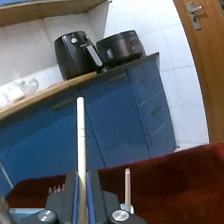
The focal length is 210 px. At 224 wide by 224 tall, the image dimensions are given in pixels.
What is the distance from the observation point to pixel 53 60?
1429 mm

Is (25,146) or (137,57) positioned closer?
(25,146)

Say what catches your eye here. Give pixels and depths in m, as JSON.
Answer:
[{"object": "red floral cloth", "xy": [197, 192], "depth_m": 0.312}, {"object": "chopstick", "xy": [81, 145], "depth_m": 0.134}]

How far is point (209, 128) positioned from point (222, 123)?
114mm

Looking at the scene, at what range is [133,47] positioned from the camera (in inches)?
54.22

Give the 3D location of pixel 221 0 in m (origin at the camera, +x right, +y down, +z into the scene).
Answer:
(0.692, -0.679, 1.008)

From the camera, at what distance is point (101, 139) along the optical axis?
104.5 cm

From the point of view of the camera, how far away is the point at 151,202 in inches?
13.22

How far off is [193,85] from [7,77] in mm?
1250

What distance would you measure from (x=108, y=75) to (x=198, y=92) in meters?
0.70

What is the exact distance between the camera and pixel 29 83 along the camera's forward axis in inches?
41.26

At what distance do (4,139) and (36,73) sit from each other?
74.8cm

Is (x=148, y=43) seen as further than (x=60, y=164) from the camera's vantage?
Yes

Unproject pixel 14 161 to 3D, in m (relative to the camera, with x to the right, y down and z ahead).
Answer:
(-0.368, 0.188, 0.706)

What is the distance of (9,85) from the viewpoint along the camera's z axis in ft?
3.88

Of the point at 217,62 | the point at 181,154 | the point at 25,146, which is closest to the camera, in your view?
the point at 181,154

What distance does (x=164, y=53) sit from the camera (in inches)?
56.33

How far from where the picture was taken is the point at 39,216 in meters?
0.07
